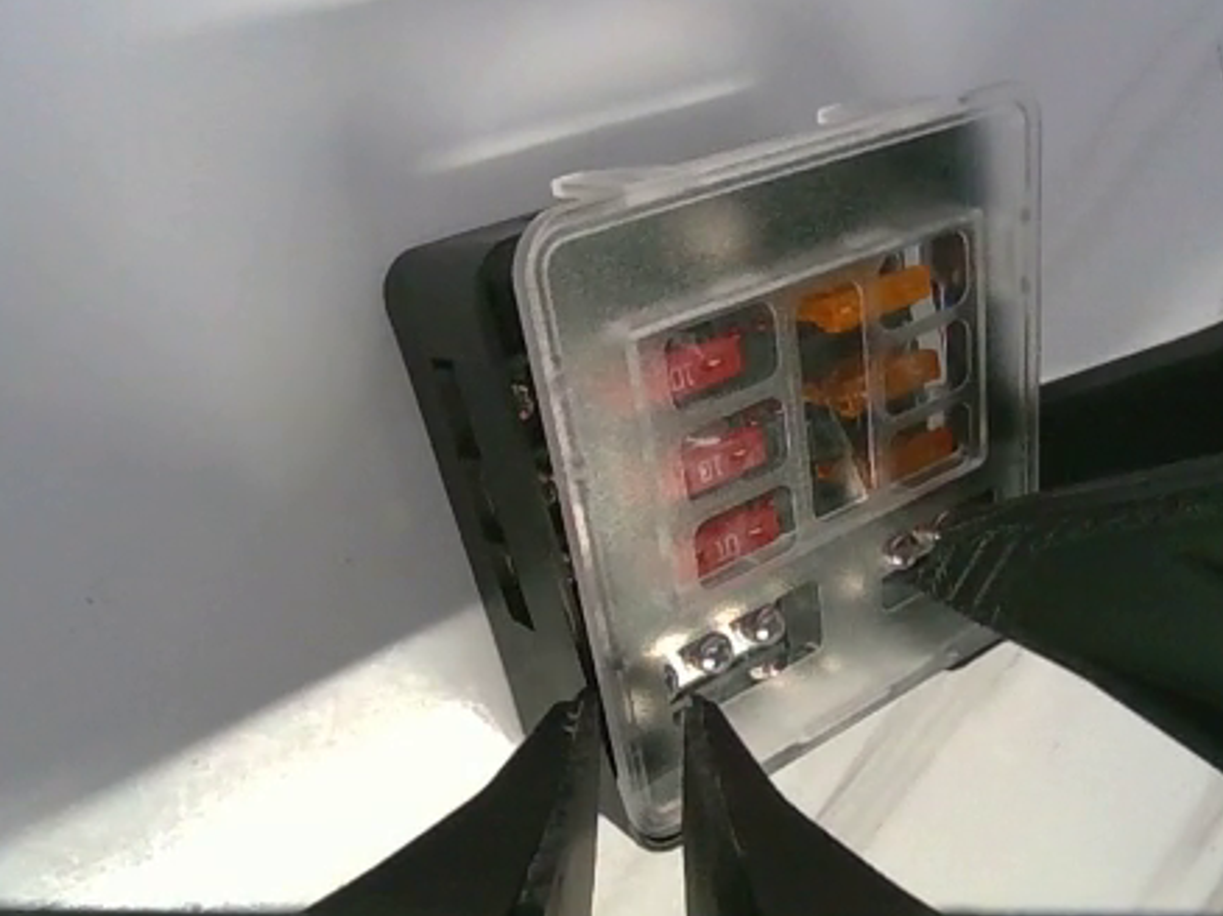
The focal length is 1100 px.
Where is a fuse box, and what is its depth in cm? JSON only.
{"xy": [716, 383], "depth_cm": 12.8}
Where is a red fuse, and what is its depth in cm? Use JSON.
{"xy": [735, 534], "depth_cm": 13.7}
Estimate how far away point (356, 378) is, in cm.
14.6
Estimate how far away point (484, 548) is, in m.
0.15
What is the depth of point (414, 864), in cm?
8.9
